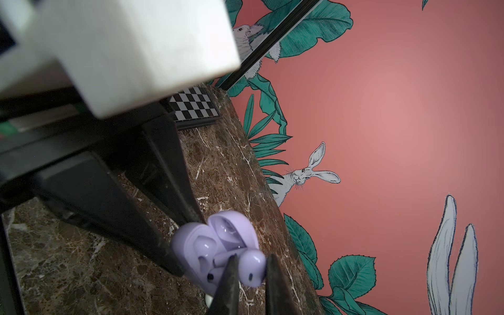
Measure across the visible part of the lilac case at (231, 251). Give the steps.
Actual size ≈ 4.3 cm
Edges: (185, 268), (258, 242)
Size in the image = sqrt((258 - 185)^2 + (268 - 242)^2) = 77 px
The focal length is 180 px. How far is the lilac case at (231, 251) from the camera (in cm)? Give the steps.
Depth = focal length * actual size / size in the image = 180 * 4.3 / 77 = 10.1 cm
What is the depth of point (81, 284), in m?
0.258
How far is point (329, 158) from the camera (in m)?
0.724
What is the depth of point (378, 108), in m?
0.628
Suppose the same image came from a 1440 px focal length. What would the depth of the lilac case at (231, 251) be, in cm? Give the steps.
Depth = focal length * actual size / size in the image = 1440 * 4.3 / 77 = 80.4 cm
